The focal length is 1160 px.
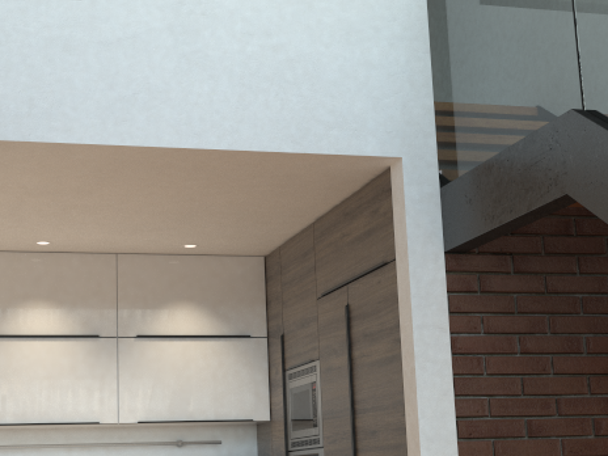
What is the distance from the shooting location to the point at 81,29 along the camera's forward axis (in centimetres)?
450

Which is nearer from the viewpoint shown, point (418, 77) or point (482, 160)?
point (482, 160)

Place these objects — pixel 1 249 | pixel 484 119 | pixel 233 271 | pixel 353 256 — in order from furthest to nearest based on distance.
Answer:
pixel 233 271 > pixel 1 249 > pixel 353 256 > pixel 484 119

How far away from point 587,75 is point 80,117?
73.7 inches

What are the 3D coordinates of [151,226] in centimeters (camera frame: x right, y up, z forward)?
(-77, 1, 584)

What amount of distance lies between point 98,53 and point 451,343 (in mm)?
1811

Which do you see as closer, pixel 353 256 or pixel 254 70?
pixel 254 70

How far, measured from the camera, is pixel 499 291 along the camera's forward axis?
15.8 ft

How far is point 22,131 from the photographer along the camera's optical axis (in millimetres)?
4345

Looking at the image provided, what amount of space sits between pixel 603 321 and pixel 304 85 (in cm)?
159

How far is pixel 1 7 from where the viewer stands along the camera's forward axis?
4427 millimetres

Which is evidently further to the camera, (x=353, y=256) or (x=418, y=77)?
(x=353, y=256)

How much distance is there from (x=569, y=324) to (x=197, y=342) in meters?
2.37

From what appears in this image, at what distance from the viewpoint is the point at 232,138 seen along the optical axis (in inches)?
181

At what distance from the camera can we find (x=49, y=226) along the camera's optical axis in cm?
574

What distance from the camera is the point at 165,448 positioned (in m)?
6.63

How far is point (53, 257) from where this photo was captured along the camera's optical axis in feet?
20.9

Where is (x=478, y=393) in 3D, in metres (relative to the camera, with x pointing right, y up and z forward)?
(0.70, -0.66, 4.68)

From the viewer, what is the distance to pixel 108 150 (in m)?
4.50

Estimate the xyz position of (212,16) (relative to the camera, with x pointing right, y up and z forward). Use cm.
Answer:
(-37, 85, 469)

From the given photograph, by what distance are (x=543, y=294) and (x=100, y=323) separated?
2593 millimetres

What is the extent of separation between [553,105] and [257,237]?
2492mm

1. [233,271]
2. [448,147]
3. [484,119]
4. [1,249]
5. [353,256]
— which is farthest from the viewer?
[233,271]
